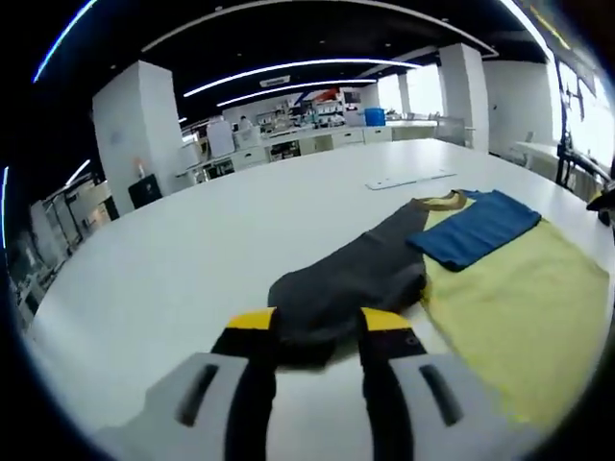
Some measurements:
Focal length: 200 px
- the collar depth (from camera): 33 centimetres
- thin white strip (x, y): [408, 180]
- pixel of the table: [192, 250]
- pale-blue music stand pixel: not in frame
